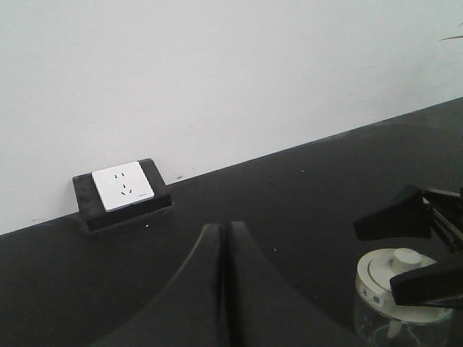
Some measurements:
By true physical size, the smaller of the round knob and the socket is the round knob.
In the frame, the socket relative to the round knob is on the left.
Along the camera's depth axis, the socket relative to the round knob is farther.
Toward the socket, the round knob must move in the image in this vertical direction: up.
